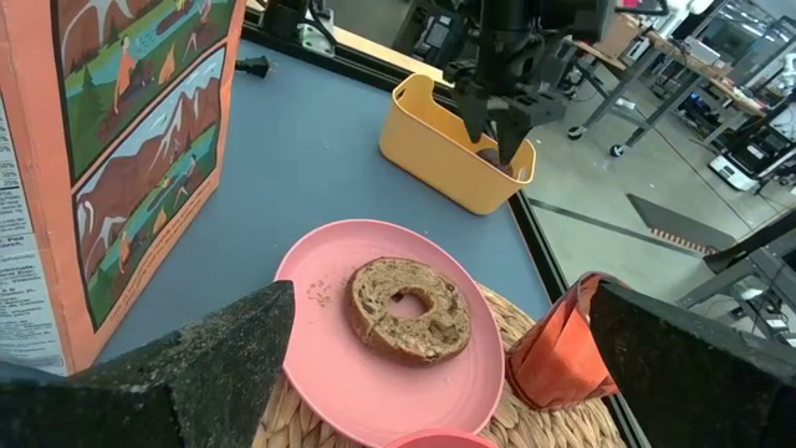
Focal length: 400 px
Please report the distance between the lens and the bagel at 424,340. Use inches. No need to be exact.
12 inches.
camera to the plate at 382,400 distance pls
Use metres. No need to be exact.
0.28 metres.
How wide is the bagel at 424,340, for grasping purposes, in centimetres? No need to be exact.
11 centimetres.
